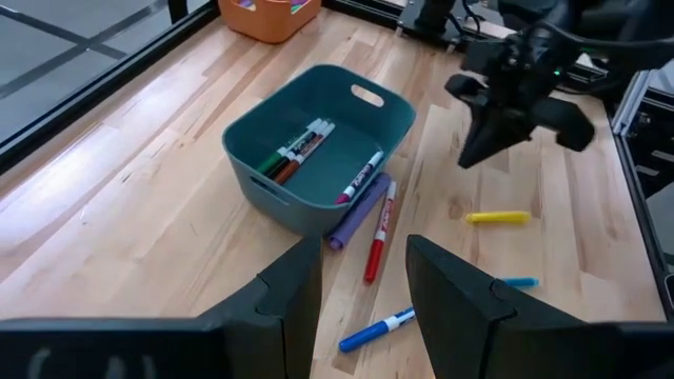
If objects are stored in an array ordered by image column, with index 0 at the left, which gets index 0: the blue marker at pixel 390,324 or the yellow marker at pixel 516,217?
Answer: The blue marker.
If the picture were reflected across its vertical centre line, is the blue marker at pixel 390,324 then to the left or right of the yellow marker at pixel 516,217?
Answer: Right.
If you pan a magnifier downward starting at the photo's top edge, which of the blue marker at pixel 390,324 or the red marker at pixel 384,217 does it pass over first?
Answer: The red marker.
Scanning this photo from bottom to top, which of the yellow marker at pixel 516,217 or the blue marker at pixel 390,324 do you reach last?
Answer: The yellow marker.
